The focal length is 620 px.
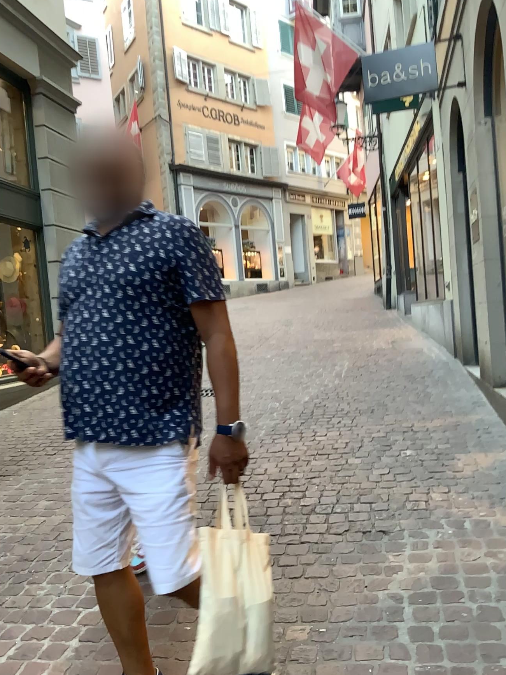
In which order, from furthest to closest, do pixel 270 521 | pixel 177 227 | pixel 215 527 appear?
pixel 270 521, pixel 177 227, pixel 215 527

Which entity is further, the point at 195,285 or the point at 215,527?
the point at 195,285

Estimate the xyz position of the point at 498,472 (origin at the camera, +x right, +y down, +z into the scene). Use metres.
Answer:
(1.35, 0.74, 3.40)

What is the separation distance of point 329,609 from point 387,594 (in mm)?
230

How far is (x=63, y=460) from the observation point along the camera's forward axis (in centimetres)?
444

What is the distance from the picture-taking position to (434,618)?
6.97 ft

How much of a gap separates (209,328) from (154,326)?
0.50 feet

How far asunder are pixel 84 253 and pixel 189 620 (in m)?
1.37

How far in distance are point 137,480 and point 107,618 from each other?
456 millimetres

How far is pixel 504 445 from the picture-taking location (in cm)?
382

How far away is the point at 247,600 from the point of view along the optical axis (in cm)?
150

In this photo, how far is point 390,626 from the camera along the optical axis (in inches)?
82.9

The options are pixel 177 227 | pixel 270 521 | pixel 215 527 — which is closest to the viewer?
pixel 215 527

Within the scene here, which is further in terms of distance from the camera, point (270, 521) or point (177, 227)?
point (270, 521)

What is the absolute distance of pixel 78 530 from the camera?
1.77 m

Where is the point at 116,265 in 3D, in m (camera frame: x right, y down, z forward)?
(-0.37, -0.20, 1.68)

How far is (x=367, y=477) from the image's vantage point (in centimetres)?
353

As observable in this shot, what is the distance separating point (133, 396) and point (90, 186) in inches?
24.6

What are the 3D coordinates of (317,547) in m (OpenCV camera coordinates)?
(0.28, 0.93, 2.74)

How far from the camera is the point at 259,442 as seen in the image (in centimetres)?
446

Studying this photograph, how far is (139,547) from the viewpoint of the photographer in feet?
5.87

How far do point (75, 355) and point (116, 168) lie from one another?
21.0 inches

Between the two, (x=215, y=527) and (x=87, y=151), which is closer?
(x=215, y=527)
